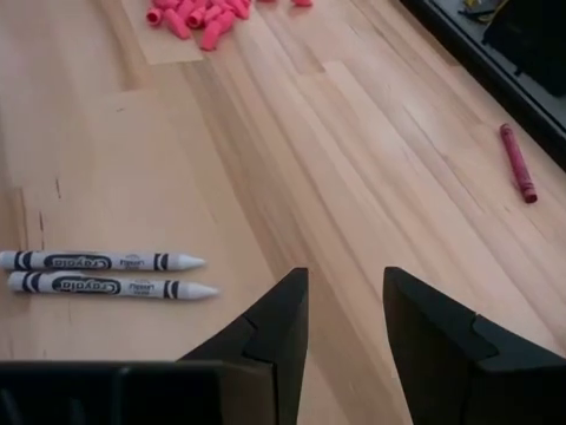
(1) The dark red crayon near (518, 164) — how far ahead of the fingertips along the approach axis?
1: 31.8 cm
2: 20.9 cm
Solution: 2
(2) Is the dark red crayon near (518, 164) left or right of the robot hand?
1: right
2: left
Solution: 1
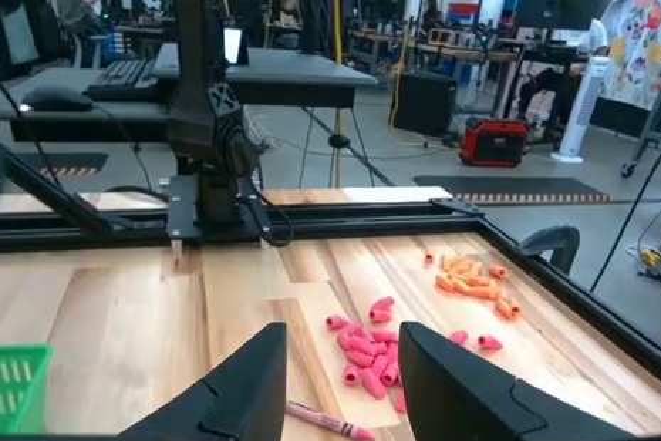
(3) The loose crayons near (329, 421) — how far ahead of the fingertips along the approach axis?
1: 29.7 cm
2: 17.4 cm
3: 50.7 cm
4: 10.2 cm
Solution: 2
